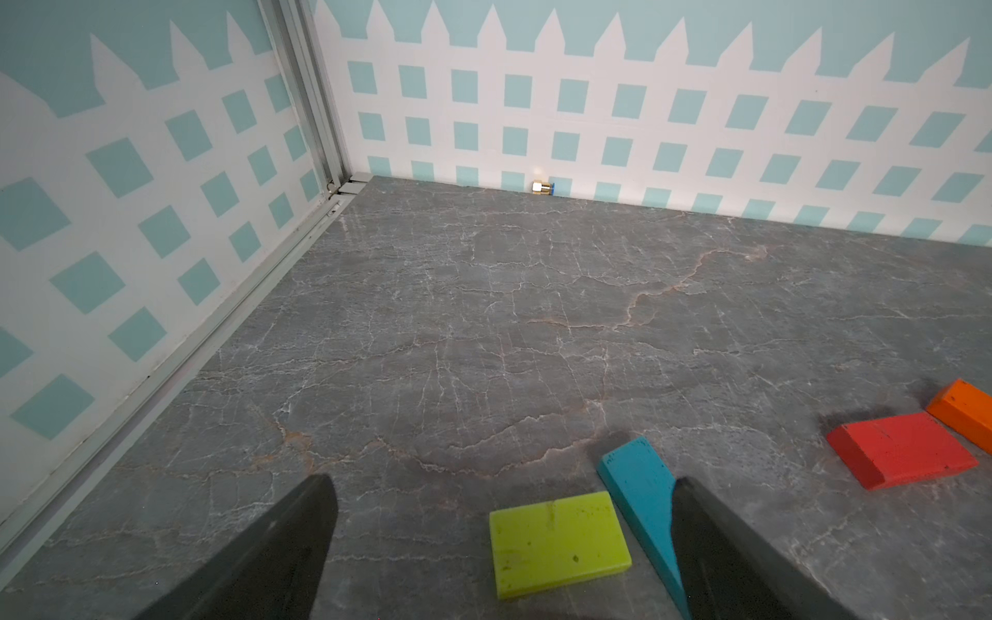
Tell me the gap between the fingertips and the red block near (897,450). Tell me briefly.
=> I estimate 0.242m.
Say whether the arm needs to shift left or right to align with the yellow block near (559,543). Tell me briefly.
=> Right, I think.
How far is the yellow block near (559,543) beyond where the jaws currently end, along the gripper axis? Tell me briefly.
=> About 0.030m, forward only.
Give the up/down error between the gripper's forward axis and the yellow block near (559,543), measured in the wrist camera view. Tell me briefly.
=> Estimate: 0.073m down.
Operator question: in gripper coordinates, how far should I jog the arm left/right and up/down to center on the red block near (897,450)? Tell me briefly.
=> You'd move 0.221m right and 0.068m down.
